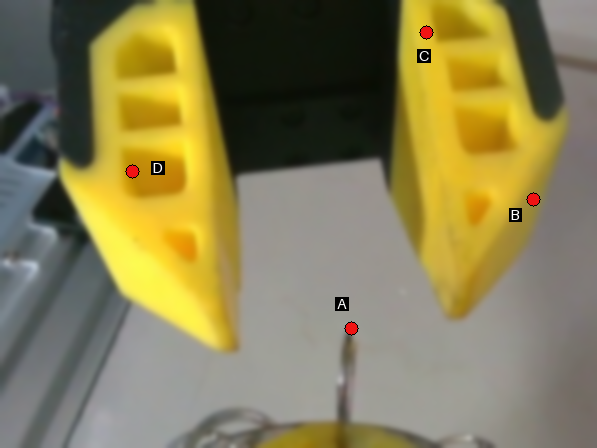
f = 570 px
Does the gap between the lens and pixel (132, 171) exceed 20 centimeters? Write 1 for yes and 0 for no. 0
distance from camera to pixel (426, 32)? 10.8 centimeters
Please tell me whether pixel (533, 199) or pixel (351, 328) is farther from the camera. pixel (351, 328)
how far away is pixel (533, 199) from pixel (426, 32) 3.8 centimeters
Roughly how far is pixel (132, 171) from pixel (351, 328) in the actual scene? 26.3 centimeters
